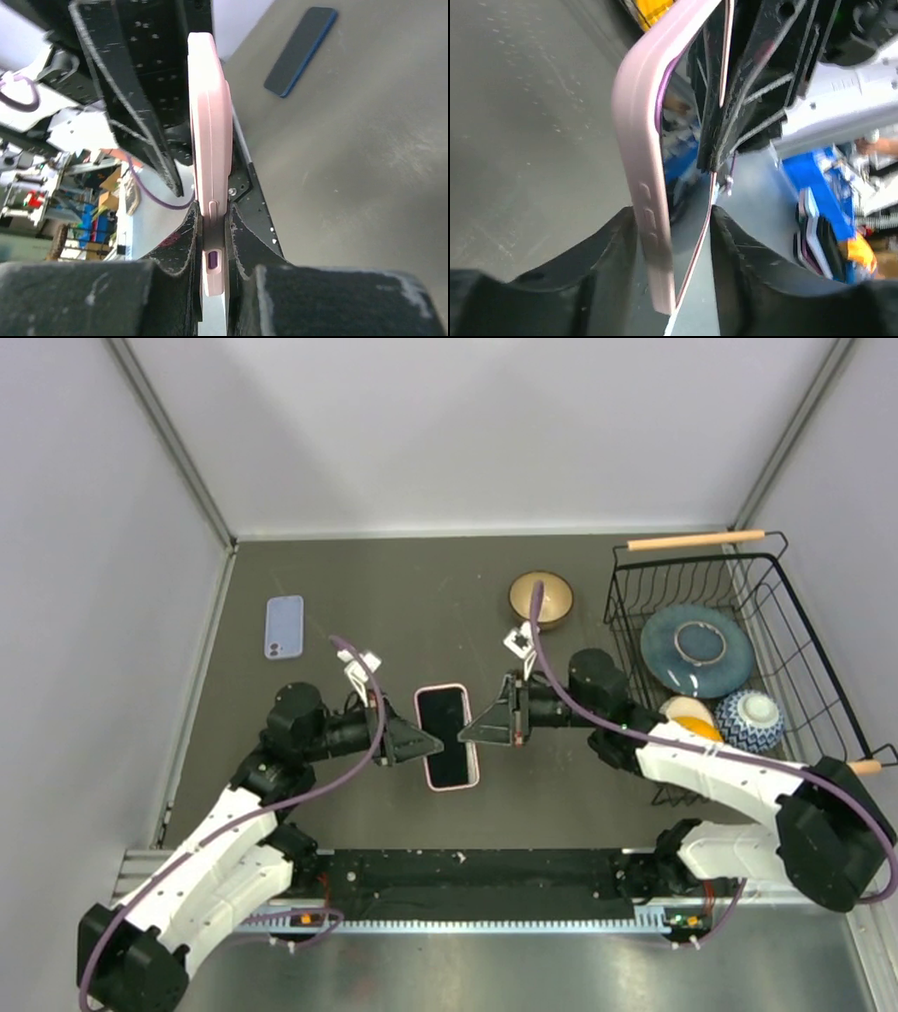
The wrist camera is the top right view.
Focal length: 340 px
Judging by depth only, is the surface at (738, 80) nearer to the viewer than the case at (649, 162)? No
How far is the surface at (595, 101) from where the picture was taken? Approximately 41.6 centimeters
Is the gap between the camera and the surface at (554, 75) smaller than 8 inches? No
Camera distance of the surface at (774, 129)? Approximately 47.4 centimeters
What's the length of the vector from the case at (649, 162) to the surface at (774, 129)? Approximately 42.4 centimeters
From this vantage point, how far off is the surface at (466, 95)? Approximately 28.9 centimeters
